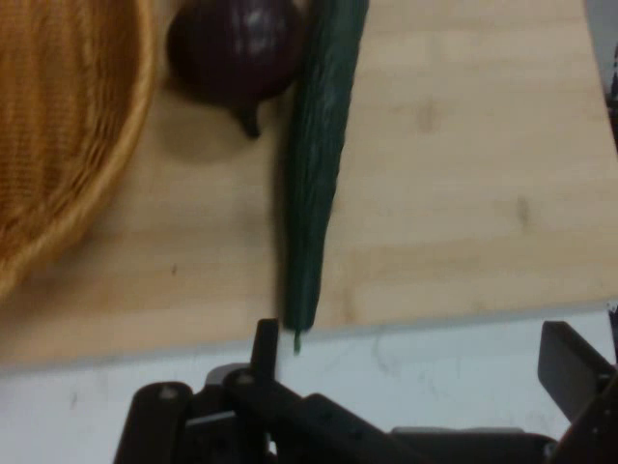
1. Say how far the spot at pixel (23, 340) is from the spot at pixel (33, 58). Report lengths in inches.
Just about 6.9 inches.
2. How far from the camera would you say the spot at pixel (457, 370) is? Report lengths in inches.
Depth: 13.9 inches.
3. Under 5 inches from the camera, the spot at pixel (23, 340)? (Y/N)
N.
